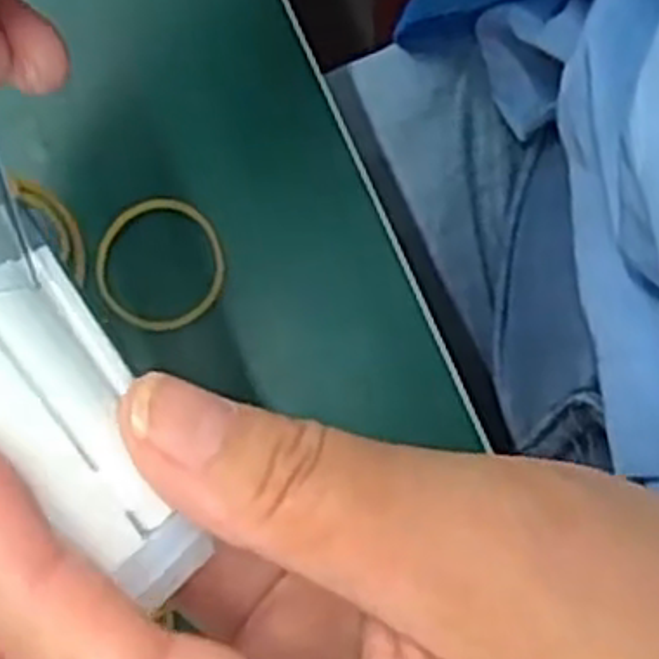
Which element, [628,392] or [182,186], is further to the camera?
[182,186]

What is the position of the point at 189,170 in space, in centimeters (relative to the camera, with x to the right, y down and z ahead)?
(-4.2, -4.7, 34.2)

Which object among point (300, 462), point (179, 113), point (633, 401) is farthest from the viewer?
point (179, 113)

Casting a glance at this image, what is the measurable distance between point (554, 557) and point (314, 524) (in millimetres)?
33

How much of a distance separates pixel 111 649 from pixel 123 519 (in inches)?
0.99

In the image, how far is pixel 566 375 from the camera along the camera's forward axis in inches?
13.70

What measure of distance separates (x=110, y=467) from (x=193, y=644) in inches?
1.21

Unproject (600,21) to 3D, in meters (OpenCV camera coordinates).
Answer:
(0.072, -0.082, 0.315)

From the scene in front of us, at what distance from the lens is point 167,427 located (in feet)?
0.558

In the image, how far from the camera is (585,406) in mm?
337

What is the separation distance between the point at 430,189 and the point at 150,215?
160mm

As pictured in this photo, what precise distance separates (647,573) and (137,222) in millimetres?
171

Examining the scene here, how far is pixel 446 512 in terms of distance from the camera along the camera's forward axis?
162 millimetres

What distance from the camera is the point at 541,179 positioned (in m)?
0.388

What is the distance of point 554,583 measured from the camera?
0.515ft

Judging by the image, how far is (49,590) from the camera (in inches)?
5.81

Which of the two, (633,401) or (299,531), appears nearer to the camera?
(299,531)

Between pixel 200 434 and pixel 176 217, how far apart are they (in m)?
0.134

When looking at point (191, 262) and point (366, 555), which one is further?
point (191, 262)

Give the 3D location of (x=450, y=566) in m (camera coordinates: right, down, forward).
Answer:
(0.016, 0.032, 0.159)

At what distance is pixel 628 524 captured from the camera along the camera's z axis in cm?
16.7

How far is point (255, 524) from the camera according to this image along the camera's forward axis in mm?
166

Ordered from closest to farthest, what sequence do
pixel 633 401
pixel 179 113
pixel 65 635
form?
pixel 65 635 < pixel 633 401 < pixel 179 113
